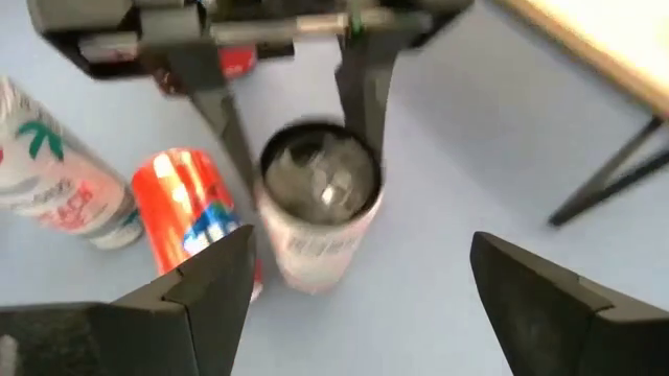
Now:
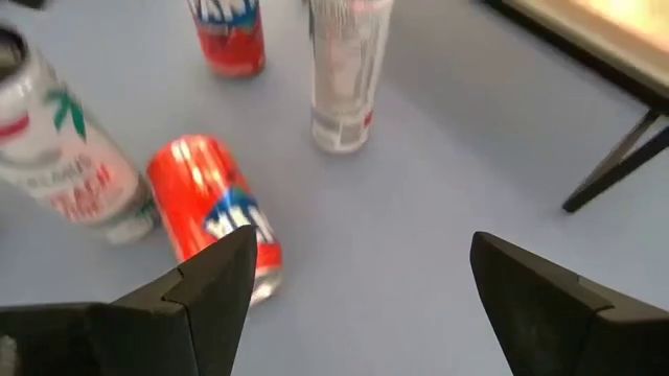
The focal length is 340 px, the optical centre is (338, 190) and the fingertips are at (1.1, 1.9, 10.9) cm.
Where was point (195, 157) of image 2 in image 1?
[178, 171]
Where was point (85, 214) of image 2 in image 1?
[70, 228]
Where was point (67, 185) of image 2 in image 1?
[50, 205]
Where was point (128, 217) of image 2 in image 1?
[114, 227]
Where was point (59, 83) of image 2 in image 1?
[32, 112]
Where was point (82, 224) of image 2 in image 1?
[68, 236]
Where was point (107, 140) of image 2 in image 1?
[87, 159]
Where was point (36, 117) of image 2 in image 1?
[9, 150]
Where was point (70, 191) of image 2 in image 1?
[53, 210]
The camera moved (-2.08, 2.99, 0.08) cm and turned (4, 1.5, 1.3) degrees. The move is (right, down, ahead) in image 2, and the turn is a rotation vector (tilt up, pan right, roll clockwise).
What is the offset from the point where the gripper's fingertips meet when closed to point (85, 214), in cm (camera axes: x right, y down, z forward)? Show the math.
Match in image 1: (70, 228)
Lens distortion: small
Without the rotation = (70, 228) rotated by (-4, -1.5, -1.3) degrees = (53, 260)
Shift in y = 260 − 214 = 46 px
Pixels from centre = 260 − 190 = 70 px
Depth = (focal length × move down − pixels from centre × move ahead) ÷ shift = (340 × 2.99 − 70 × 0.08) ÷ 46 = (1016.6 − 5.6) ÷ 46 = 1011 ÷ 46 = 22.0 cm
Right of the camera ≈ -16.6 cm
Down from the camera ≈ 1.6 cm
Offset = (right, down, depth) − fingertips = (-16.6, 1.6, 22.0) − (1.1, 1.9, 10.9) = (-17.7, -0.3, 11.1) cm
If I closed now, would that point be between the fingertips? no
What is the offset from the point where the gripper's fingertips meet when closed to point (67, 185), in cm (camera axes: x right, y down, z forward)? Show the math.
Match in image 1: (50, 205)
Lens distortion: small
Without the rotation = (50, 205) rotated by (-4, -1.5, -1.3) degrees = (33, 236)
Shift in y = 236 − 185 = 51 px
Pixels from centre = 236 − 190 = 46 px
Depth = (focal length × move down − pixels from centre × move ahead) ÷ shift = (340 × 2.99 − 46 × 0.08) ÷ 51 = (1016.6 − 3.68) ÷ 51 = 1012.92 ÷ 51 = 19.9 cm
Right of the camera ≈ -16.1 cm
Down from the camera ≈ -0.3 cm
Offset = (right, down, depth) − fingertips = (-16.1, -0.3, 19.9) − (1.1, 1.9, 10.9) = (-17.2, -2.2, 9.0) cm
If I closed now, would that point be between the fingertips? no
